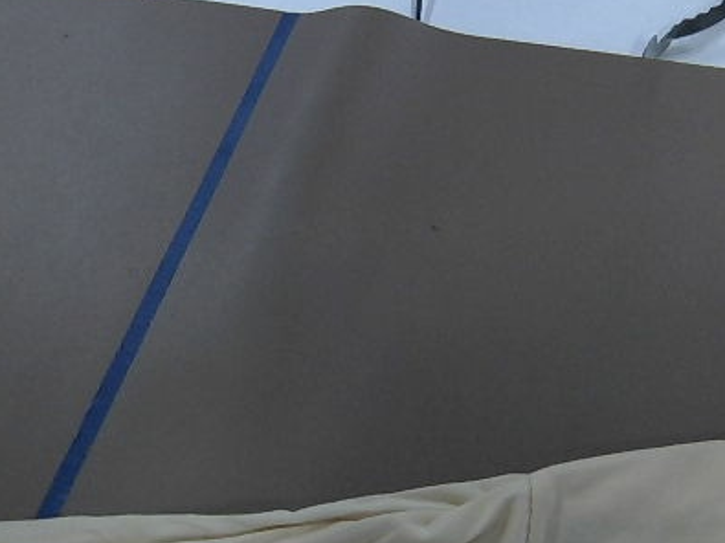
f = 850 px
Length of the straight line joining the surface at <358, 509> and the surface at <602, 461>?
About 98 mm.
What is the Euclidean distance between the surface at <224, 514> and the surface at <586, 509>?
About 146 mm.
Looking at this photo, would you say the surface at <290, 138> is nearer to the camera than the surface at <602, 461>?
No.
